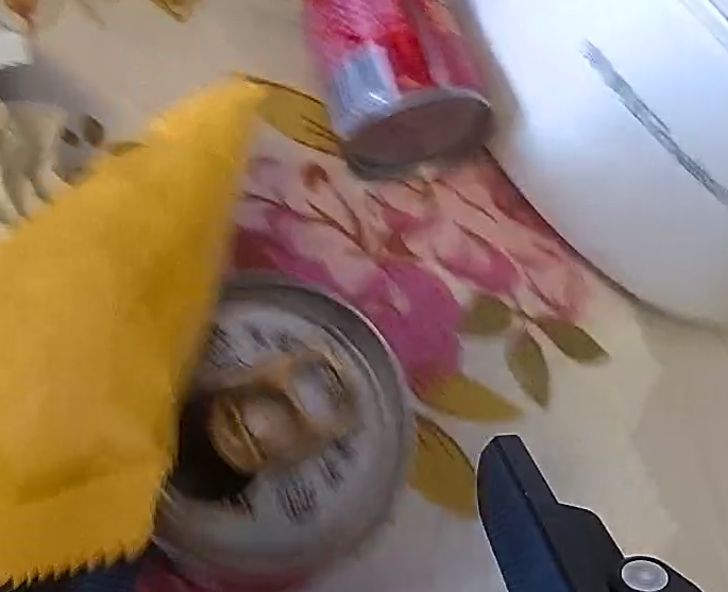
From the viewpoint of this photo, pixel (568, 523) is 8.7cm away.
The camera is separated from pixel (543, 344) by 21.8cm.
The distance between the lens and pixel (545, 554) is 8.3cm.
Pixel (438, 38) has a depth from the camera of 19.0cm.
The camera depth at pixel (233, 49) is 22.5cm.
Pixel (413, 524) appears at a camera distance of 17.9cm.
